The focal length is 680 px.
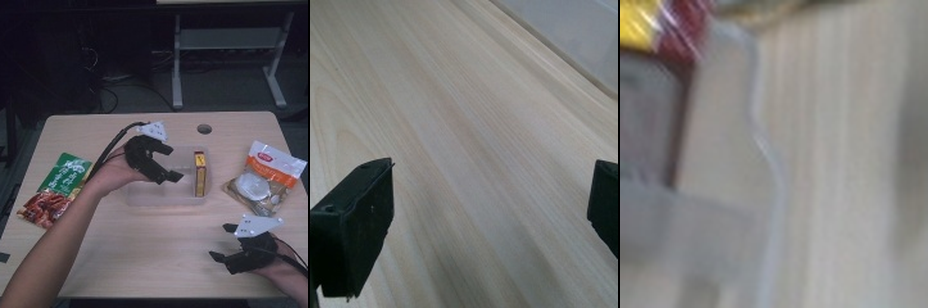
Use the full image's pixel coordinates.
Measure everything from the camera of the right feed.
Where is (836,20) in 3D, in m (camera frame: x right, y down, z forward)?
(0.028, -0.065, 0.338)

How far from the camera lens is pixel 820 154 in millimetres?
297

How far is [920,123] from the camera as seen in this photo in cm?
31.6

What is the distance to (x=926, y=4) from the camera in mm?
357

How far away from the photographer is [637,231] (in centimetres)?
22.9

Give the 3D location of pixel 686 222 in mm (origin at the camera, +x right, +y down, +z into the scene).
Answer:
(-28, 22, 216)

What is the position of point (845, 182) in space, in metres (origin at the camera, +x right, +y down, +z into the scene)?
(0.028, 0.011, 0.292)

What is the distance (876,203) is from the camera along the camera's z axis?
28.9cm

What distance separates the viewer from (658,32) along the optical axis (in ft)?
0.50

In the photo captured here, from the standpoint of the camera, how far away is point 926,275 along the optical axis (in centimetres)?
27.8

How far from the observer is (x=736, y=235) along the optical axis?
220 millimetres

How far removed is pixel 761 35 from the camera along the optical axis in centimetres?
32.3
